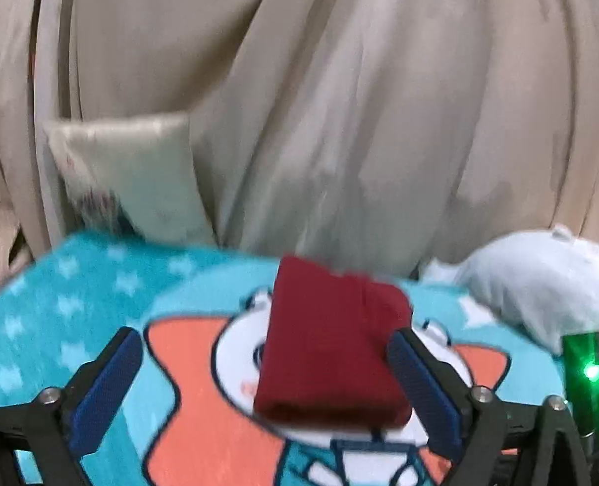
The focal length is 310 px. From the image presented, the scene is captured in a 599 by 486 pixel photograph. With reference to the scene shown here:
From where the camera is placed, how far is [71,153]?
44.4cm

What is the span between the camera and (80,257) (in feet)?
1.596

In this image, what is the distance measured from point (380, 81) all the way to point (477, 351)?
0.452 meters

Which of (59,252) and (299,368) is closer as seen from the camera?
(299,368)

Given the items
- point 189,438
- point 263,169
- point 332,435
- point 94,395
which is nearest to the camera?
point 94,395

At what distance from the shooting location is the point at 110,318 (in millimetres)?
381

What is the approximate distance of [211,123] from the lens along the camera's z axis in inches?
19.52

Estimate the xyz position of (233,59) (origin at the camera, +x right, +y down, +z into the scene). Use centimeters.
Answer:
(-10.9, -32.7, 46.0)

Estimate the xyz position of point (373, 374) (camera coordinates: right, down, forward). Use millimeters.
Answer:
(78, 133, 285)

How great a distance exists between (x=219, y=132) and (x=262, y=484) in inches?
20.64

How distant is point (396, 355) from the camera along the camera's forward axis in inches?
4.34

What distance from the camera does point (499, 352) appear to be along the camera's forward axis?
1.308 ft

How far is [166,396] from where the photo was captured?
29.9 centimetres

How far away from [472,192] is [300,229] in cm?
34.7

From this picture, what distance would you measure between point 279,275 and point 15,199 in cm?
82.4

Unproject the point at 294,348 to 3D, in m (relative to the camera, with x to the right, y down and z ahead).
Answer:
(-0.004, 0.113, 0.313)

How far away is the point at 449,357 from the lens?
39.7 cm

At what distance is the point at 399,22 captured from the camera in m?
0.369

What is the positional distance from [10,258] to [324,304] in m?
1.026

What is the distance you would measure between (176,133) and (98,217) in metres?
0.278

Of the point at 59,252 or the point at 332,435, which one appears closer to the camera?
the point at 332,435

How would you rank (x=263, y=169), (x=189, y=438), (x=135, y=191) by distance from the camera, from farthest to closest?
(x=263, y=169) > (x=135, y=191) > (x=189, y=438)

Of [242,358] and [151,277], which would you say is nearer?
[242,358]
